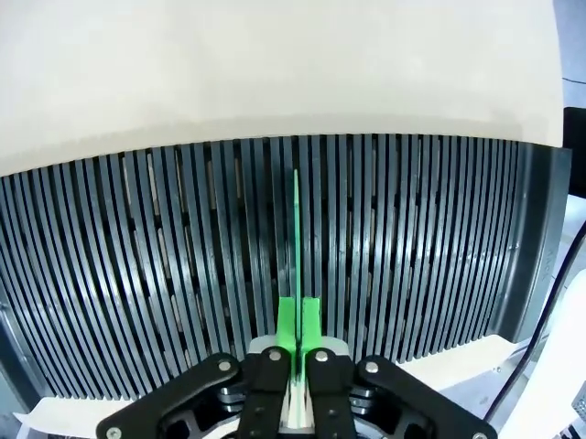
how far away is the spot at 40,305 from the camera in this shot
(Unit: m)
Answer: Roughly 0.170 m
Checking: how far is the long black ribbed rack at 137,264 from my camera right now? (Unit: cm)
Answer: Roughly 18.1 cm
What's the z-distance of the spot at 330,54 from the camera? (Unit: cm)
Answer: Roughly 18.3 cm
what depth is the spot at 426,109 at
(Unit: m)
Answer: Roughly 0.206 m
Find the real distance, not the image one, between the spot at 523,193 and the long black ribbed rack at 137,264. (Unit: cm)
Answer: Roughly 28.7 cm
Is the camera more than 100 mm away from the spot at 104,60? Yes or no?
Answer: Yes
